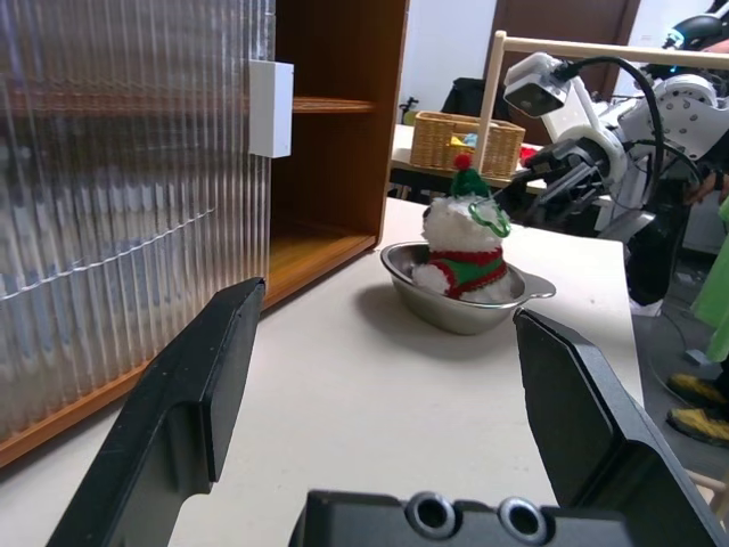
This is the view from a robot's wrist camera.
With the point at column 21, row 512 as zero, what's the depth of the point at column 398, row 432? In m, please. -> 0.072 m
For this image, determine the depth of the point at column 449, row 294. In m, please. -> 0.380 m
How far does the point at column 517, row 282 sit from the point at column 319, row 460? In m, please. -> 0.238 m
For this image, determine the depth of the point at column 319, row 460. In m, please. -> 0.241 m
Pick the nearer of the point at column 93, row 365 and the point at column 517, row 282. -> The point at column 93, row 365
I want to know how far the point at column 333, row 222 is from the camera. In m, please. -> 0.541 m
How far is the point at column 398, row 432 to the point at column 93, row 365? In m, please. -> 0.171 m
I'm wondering how far the point at column 333, row 222 is from the point at column 21, row 512. In m, please. -> 0.400 m
